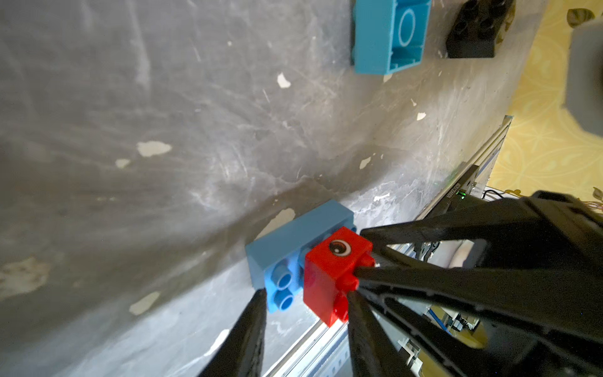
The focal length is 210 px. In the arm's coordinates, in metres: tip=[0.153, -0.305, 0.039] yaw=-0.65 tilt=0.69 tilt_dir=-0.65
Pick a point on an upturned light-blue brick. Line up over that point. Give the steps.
Upturned light-blue brick: at (388, 35)
Going straight down, the gripper lands at: (289, 285)
Error right in the image ≈ 0.057 m
Error up in the image ≈ 0.100 m
Image right, in the arm's axes = (cos(yaw), sin(yaw)) = (cos(-0.65), sin(-0.65)) = (0.796, -0.605)
Image up, in the arm's axes = (-sin(yaw), cos(yaw)) = (0.605, 0.796)
Move = error right × image right + error up × image up = 0.057 × (0.796, -0.605) + 0.100 × (0.605, 0.796) = (0.106, 0.045) m
New position = tip + move = (0.153, -0.305) + (0.106, 0.045) = (0.259, -0.260) m
Distance to move = √(0.106² + 0.045²) = 0.115 m
Lined up before moving (within 0.02 m)? 0.115 ≥ 0.02, so no
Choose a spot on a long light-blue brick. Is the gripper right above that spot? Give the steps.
Long light-blue brick: at (293, 241)
Going straight down, the gripper lands at: (289, 285)
Error right in the image ≈ 0.011 m
Error up in the image ≈ 0.013 m
Image right, in the arm's axes = (cos(yaw), sin(yaw)) = (cos(-0.65), sin(-0.65)) = (0.796, -0.605)
Image up, in the arm's axes = (-sin(yaw), cos(yaw)) = (0.605, 0.796)
Move = error right × image right + error up × image up = 0.011 × (0.796, -0.605) + 0.013 × (0.605, 0.796) = (0.017, 0.004) m
New position = tip + move = (0.153, -0.305) + (0.017, 0.004) = (0.170, -0.301) m
Distance to move = √(0.017² + 0.004²) = 0.017 m
Lined up (within 0.02 m)? 0.017 < 0.02, so yes
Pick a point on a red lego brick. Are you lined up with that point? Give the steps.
Red lego brick: at (333, 277)
Going straight down, the gripper lands at: (289, 285)
Error right in the image ≈ 0.014 m
Error up in the image ≈ 0.010 m
Image right, in the arm's axes = (cos(yaw), sin(yaw)) = (cos(-0.65), sin(-0.65)) = (0.796, -0.605)
Image up, in the arm's axes = (-sin(yaw), cos(yaw)) = (0.605, 0.796)
Move = error right × image right + error up × image up = 0.014 × (0.796, -0.605) + 0.010 × (0.605, 0.796) = (0.017, -0.001) m
New position = tip + move = (0.153, -0.305) + (0.017, -0.001) = (0.170, -0.306) m
Distance to move = √(0.017² + (-0.001)²) = 0.017 m
Lined up (within 0.02 m)? 0.017 < 0.02, so yes
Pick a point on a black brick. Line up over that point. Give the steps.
Black brick: at (473, 29)
Going straight down, the gripper lands at: (289, 285)
Error right in the image ≈ 0.184 m
Error up in the image ≈ 0.113 m
Image right, in the arm's axes = (cos(yaw), sin(yaw)) = (cos(-0.65), sin(-0.65)) = (0.796, -0.605)
Image up, in the arm's axes = (-sin(yaw), cos(yaw)) = (0.605, 0.796)
Move = error right × image right + error up × image up = 0.184 × (0.796, -0.605) + 0.113 × (0.605, 0.796) = (0.215, -0.021) m
New position = tip + move = (0.153, -0.305) + (0.215, -0.021) = (0.368, -0.326) m
Distance to move = √(0.215² + (-0.021)²) = 0.216 m
Lined up before moving (within 0.02 m)? 0.216 ≥ 0.02, so no
